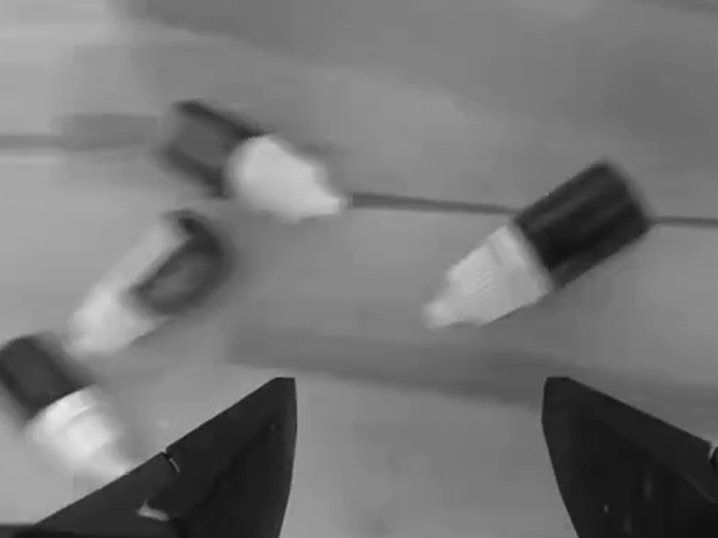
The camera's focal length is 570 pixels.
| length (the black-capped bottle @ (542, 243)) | 5 centimeters |
